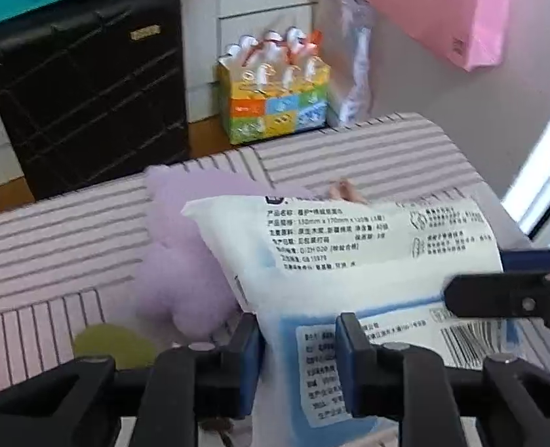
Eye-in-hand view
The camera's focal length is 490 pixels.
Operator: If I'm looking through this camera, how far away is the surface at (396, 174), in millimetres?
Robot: 346 mm
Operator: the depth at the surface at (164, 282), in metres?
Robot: 0.245 m
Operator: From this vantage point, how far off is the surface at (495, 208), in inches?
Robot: 13.3 in
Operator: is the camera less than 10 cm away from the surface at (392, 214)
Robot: nope
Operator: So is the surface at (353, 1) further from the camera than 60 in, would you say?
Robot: nope
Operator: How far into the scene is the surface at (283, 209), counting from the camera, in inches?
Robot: 6.9 in
